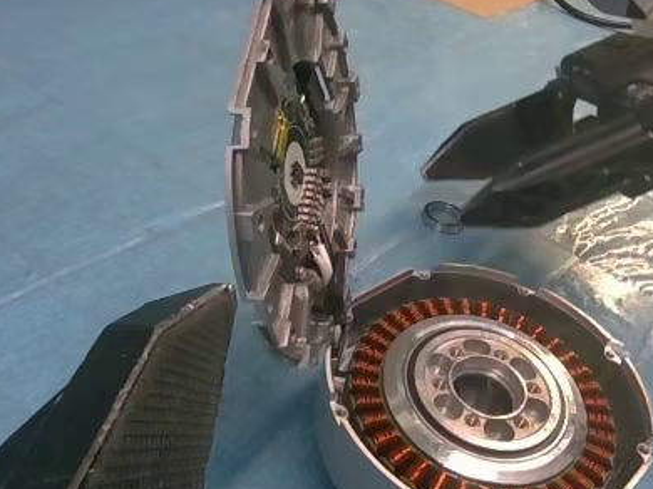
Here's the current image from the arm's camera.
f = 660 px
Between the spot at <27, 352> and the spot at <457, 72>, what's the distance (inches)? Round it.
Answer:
Just about 14 in.
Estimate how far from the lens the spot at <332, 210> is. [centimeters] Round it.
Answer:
19 cm, roughly.
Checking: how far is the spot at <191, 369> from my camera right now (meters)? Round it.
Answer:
The depth is 0.09 m.
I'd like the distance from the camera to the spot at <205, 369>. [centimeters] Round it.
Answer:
About 9 cm.
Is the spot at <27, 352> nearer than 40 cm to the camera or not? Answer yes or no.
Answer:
Yes.
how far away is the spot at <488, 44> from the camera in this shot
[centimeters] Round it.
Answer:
I'd estimate 52 cm.
